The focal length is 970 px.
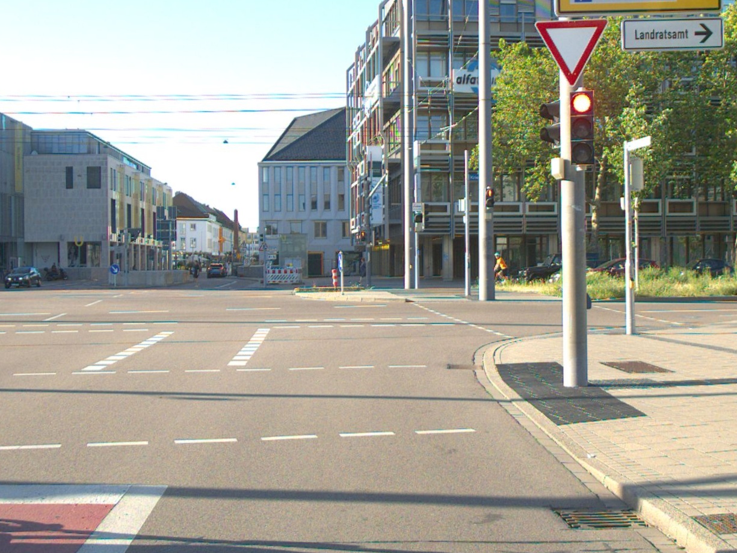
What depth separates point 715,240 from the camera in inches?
2873

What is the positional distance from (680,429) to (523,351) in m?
6.88

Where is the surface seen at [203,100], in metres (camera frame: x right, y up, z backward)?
(-5.74, 5.84, -33.70)

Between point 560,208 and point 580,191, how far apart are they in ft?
14.1

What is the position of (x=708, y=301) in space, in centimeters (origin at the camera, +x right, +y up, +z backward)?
(1016, -70, -2905)

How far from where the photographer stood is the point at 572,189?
7376 centimetres

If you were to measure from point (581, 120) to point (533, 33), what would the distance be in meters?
48.8

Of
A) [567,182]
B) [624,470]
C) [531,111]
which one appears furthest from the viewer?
[567,182]

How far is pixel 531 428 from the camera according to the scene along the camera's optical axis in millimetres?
8666

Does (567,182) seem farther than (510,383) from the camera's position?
Yes

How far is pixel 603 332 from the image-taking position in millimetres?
18894

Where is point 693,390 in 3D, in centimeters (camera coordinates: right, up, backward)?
(354, -118, -1059)

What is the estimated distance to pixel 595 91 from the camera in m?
56.8

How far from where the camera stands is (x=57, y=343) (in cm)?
1713

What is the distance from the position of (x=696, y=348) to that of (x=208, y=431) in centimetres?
915

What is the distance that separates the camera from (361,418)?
9182 millimetres

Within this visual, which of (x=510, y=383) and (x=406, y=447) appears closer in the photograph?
(x=406, y=447)

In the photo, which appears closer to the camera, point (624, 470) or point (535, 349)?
point (624, 470)

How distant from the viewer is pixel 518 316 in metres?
23.8

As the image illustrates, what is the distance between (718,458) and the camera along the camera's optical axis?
7.19 meters

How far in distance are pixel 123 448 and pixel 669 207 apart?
64.7 m

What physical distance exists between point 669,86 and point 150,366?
199 ft

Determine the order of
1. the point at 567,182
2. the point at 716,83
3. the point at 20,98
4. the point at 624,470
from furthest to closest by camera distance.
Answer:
the point at 567,182, the point at 716,83, the point at 20,98, the point at 624,470
